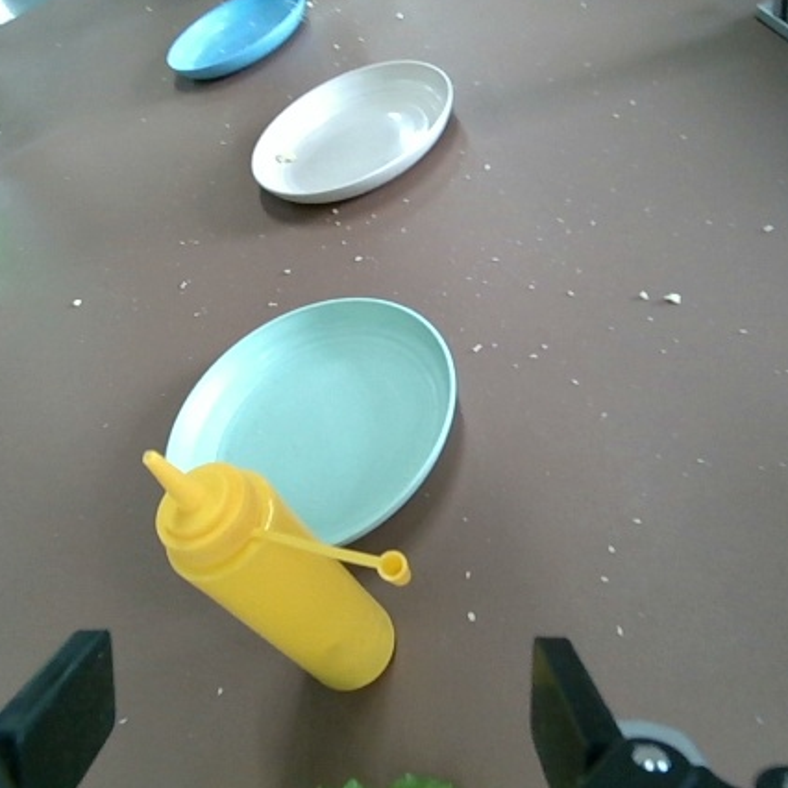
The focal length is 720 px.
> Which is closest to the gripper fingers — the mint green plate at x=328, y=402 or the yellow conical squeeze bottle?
yellow conical squeeze bottle
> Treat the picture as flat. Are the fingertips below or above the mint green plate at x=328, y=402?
below
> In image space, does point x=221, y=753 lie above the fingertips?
no
